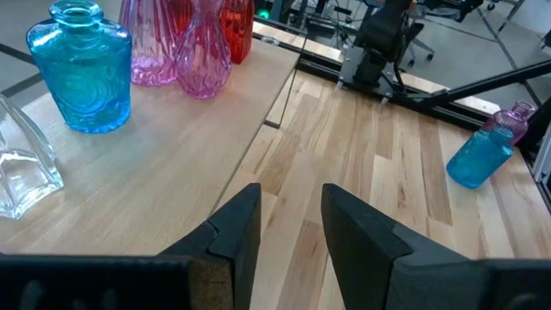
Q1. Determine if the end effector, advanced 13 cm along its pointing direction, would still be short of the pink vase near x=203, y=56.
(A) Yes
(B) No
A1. (A)

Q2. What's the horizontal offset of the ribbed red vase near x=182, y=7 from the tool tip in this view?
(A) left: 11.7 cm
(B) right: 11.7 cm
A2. (A)

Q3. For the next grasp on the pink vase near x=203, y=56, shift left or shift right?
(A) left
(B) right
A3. (A)

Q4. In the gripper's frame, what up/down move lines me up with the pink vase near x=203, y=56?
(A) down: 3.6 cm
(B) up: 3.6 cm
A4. (B)

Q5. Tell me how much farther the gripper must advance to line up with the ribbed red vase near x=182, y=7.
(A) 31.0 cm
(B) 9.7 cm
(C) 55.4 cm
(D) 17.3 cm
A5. (A)

